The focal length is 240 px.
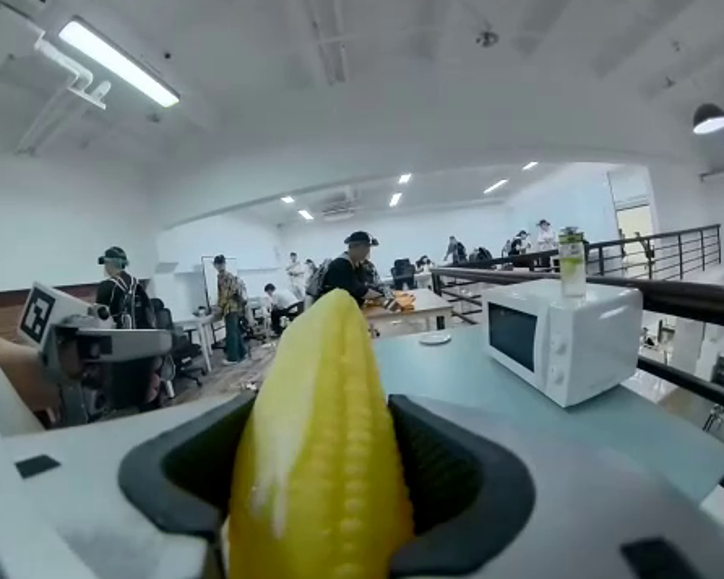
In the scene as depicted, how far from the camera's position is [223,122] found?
233.8 centimetres

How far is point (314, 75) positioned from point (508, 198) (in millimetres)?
6383

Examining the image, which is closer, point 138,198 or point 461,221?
point 138,198

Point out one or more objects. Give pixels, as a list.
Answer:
- yellow corn cob [320,482]

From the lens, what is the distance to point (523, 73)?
227.6 cm

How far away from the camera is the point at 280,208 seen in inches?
209.22

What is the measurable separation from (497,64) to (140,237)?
16.664 ft

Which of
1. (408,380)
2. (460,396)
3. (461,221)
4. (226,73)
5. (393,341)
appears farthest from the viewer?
(461,221)

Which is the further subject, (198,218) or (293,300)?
(293,300)

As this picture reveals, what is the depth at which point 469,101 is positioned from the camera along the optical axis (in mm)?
2377

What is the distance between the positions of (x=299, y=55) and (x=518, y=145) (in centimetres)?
270.4

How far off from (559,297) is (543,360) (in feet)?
0.558

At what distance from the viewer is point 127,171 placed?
6.679ft

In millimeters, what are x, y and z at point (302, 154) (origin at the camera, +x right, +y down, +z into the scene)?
(-638, -1504, 2439)

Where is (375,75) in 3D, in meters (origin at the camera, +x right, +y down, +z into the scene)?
(0.231, -2.495, 2.290)

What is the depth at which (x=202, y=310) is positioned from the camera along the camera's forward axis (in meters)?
2.985

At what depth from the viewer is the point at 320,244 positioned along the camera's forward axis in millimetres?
6230

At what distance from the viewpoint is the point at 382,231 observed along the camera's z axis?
643.0 centimetres
